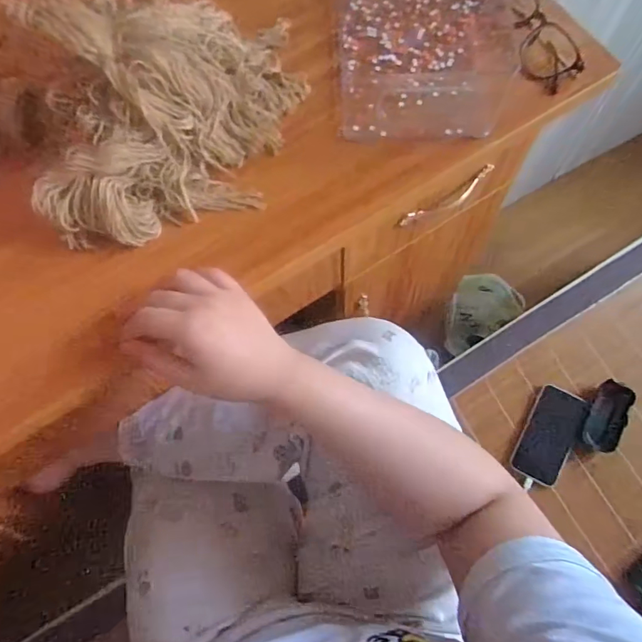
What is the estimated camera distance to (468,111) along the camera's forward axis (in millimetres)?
466

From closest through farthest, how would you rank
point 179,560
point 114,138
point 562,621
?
point 562,621, point 114,138, point 179,560

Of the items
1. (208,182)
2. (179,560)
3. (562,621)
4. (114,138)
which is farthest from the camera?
(179,560)

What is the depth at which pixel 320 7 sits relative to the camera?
20.69 inches

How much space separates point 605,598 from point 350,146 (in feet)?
1.375

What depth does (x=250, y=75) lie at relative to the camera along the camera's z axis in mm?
455

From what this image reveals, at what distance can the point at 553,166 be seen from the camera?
115.3 centimetres

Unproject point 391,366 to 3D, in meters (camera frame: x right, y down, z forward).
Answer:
(0.071, 0.046, 0.461)

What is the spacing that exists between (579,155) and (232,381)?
1122 mm

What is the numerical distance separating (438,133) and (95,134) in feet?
0.993

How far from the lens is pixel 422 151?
459mm

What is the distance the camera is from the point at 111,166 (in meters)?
0.416

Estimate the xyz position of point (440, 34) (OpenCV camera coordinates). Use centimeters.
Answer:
(12.5, -29.7, 50.5)

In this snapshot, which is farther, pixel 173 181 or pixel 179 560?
pixel 179 560

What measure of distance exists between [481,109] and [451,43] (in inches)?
3.51

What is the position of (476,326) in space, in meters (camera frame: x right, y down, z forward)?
(0.350, 0.013, 1.036)

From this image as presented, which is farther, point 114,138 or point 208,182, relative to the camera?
point 208,182

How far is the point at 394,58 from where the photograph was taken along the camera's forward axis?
0.493 meters

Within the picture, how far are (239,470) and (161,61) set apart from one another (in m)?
0.393

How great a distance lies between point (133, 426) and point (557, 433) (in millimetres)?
576

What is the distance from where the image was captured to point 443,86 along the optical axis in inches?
18.76

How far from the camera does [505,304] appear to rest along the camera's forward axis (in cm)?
97.0

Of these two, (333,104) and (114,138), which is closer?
(114,138)
